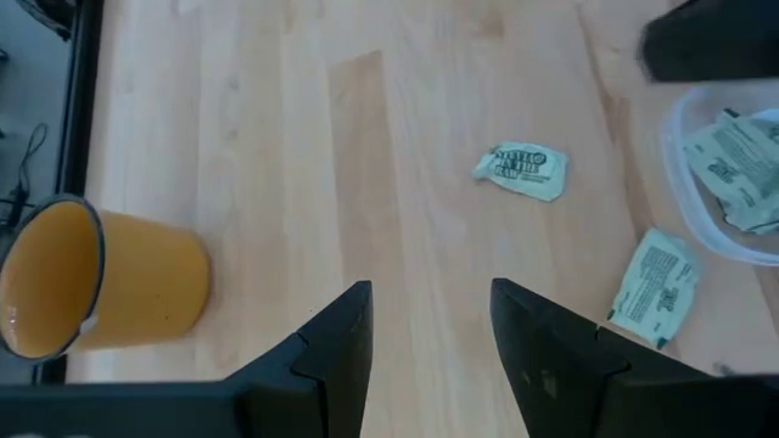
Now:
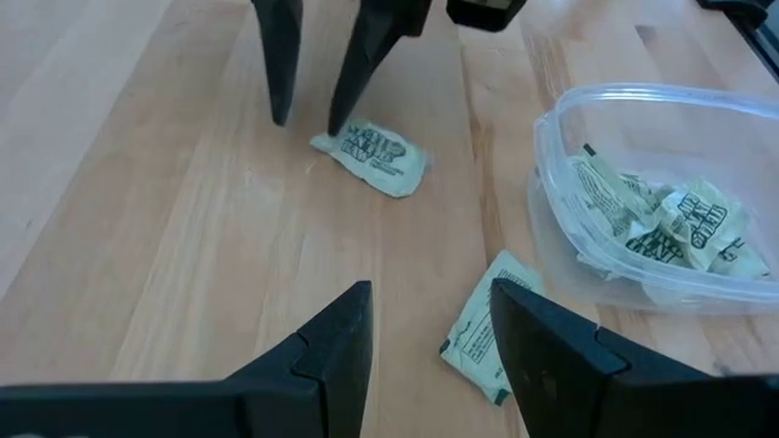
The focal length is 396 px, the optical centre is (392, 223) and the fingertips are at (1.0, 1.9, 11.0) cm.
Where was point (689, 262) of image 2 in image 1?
out of view
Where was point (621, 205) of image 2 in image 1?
[770, 166]
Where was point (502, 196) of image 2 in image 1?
[645, 171]
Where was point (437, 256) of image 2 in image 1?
[594, 242]
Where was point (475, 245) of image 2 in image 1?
[624, 226]
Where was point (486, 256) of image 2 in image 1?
[635, 235]
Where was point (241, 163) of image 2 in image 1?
[430, 204]
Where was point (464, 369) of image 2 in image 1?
[629, 328]
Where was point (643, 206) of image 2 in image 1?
out of view
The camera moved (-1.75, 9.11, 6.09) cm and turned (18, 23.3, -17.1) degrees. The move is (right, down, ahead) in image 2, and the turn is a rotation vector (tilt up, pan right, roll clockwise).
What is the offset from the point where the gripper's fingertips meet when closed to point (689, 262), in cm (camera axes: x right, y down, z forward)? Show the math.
In image 1: out of view, so can't triangulate
Estimated depth ≈ 17.2 cm
Right of the camera ≈ 13.1 cm
Down from the camera ≈ 1.7 cm
From the fingertips = (right, down, depth) - fingertips = (13.1, 1.7, 17.2) - (1.0, 1.9, 11.0) = (12.1, -0.2, 6.2) cm
Is that point where the fingertips would close? no
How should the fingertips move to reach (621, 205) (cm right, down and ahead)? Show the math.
In image 1: (770, 166)
Lens distortion: small
With the camera's turn undone = (770, 166) rotated by (-18, -23.3, 17.1) degrees = (532, 361)
Parallax in y = 361 - 205 = 156 px
Pixels from centre = 361 - 223 = 138 px
Depth = (focal length × move down - pixels from centre × move ahead) / parallax = (396 × 9.11 - 138 × 6.09) / 156 = (3607.56 - 840.42) / 156 = 2767.14 / 156 = 17.7 cm
Right of the camera = (x - centre x) × depth / focal length = (621 - 392) × 17.7 / 396 = 10.2 cm
Down from the camera = (y - centre y) × depth / focal length = (205 - 223) × 17.7 / 396 = -0.8 cm
From the fingertips = (right, down, depth) - fingertips = (10.2, -0.8, 17.7) - (1.0, 1.9, 11.0) = (9.2, -2.7, 6.7) cm
Is that point where the fingertips would close? no
